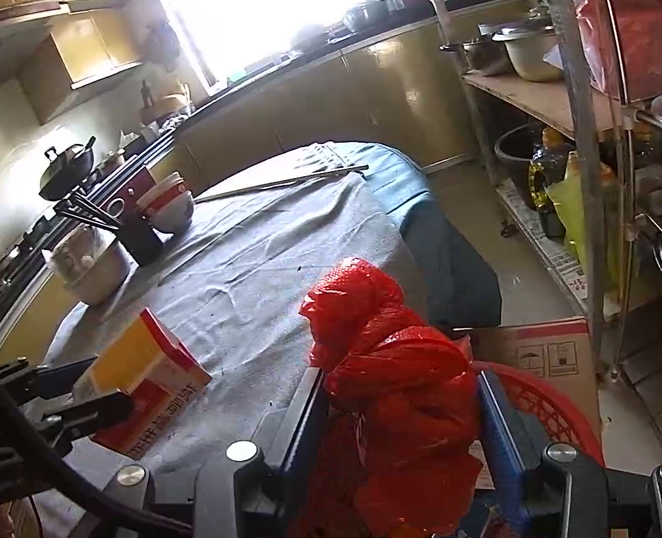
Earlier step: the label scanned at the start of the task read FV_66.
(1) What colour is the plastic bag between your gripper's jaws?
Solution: The plastic bag is red.
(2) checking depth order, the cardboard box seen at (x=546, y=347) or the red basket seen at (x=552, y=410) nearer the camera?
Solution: The red basket
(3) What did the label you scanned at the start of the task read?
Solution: It read FV_66.
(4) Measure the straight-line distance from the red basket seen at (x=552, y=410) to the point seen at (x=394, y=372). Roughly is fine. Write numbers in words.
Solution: Two hundred twenty-one millimetres
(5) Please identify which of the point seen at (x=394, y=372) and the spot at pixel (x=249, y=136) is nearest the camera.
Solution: The point seen at (x=394, y=372)
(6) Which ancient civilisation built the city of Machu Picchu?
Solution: Machu Picchu was built by the Inca civilisation.
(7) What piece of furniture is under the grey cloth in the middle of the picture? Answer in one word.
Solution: Table
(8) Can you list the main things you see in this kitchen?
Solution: I see a cloth-covered table, bowls, a black pot, a small carton, a plastic bag, a basket, a cardboard box, cupboards and a storage rack.
